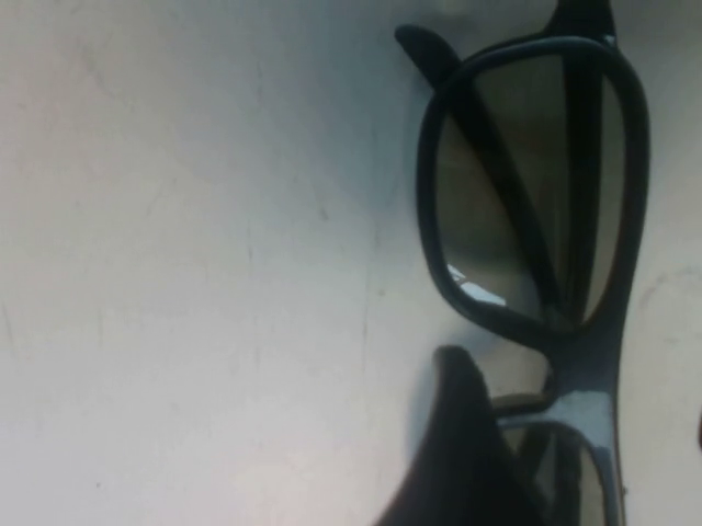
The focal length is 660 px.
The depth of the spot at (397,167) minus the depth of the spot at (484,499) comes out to nine centimetres.
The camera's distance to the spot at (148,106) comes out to fifteen centimetres.
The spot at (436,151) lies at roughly fifteen centimetres from the camera.
